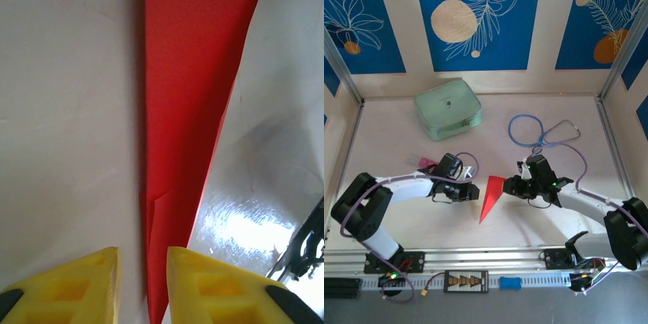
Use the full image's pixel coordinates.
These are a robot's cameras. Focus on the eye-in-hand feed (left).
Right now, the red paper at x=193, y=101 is 8 cm from the gripper tips.
